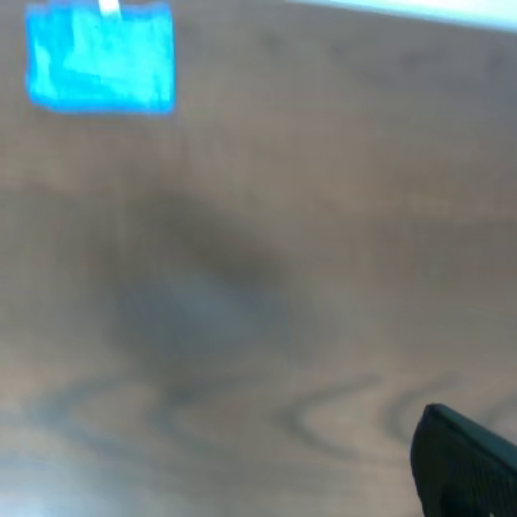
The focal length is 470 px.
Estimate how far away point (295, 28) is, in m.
0.626
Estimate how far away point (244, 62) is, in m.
0.583
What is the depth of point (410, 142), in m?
0.565
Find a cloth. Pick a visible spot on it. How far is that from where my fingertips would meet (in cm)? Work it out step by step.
Where the fingertips would meet: pixel (191, 423), depth ≈ 9.5 cm
Cloth: pixel (101, 55), depth ≈ 51.4 cm
Forward = object depth − fingertip depth = 51.4 − 9.5 = 41.9 cm
Right of the fingertips ≈ -10.4 cm
Down from the fingertips ≈ -25.9 cm
Distance = √(forward² + right² + down²) = √(41.9² + (-10.4)² + (-25.9)²) = 50.3 cm
